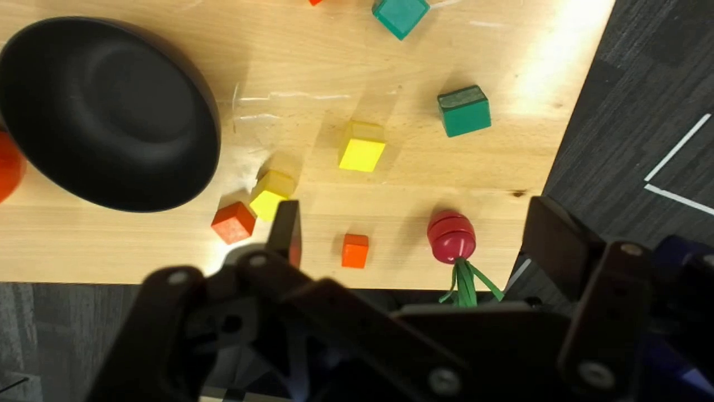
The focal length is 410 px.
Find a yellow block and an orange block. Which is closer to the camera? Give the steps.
Yellow block: pixel (363, 144), depth: about 39.7 cm
Orange block: pixel (234, 219), depth: about 44.8 cm
Compare the depths: 39.7 < 44.8
Closer to the camera: yellow block
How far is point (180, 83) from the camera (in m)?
0.39
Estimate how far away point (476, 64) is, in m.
0.38
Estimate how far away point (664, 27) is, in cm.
113.3
